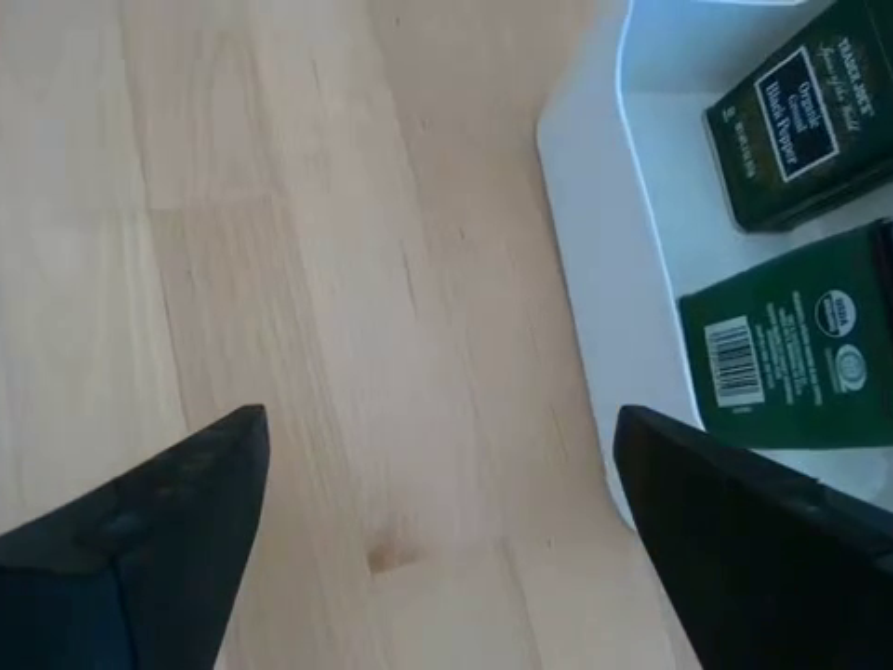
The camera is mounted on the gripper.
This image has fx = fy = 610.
Would the green-lidded jar seen at <836, 337> remain out ahead of the end effector after it moves 30 millimeters forward? yes
Exercise: find the lateral displacement from the fingertips to the green-lidded jar seen at <836, 337>. Roughly is fine. right 103 millimeters
In the wrist camera's image, what's the vertical gap between the green-lidded jar seen at <836, 337> and the gripper's pointing direction? Roughly is fine. up 1 millimeter
